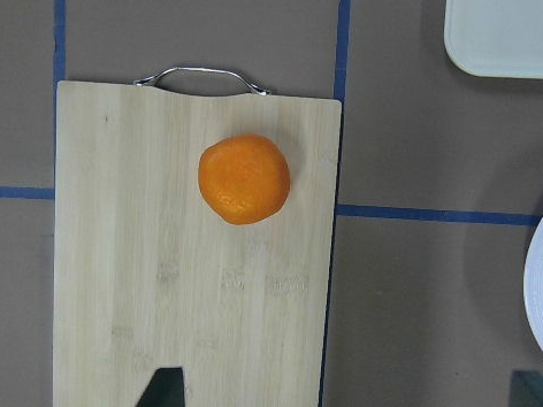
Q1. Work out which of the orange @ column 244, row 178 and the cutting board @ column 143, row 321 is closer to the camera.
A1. orange

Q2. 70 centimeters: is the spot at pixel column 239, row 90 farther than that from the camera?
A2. No.

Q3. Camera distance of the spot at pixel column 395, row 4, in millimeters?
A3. 444

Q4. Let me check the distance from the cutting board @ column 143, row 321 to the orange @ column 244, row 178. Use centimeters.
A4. 17.2

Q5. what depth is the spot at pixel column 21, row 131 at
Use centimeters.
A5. 47.9

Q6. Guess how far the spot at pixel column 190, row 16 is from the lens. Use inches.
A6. 18.0

